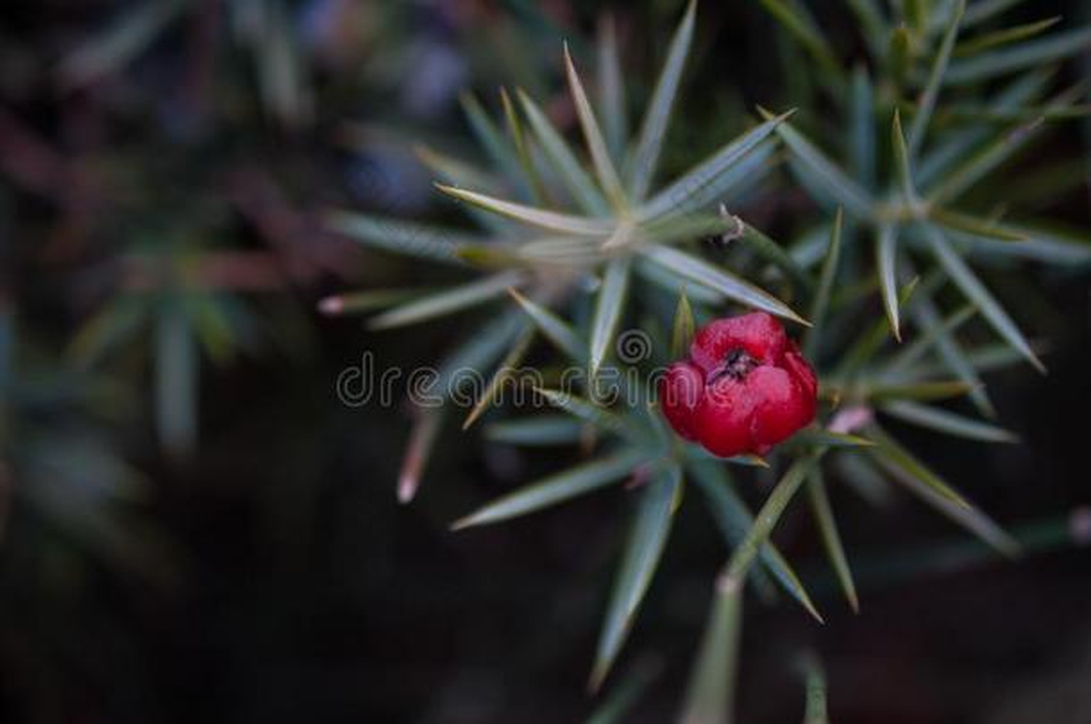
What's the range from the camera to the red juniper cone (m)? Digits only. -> 0.104
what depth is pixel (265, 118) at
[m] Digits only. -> 0.166
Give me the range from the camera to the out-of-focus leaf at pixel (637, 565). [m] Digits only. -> 0.113
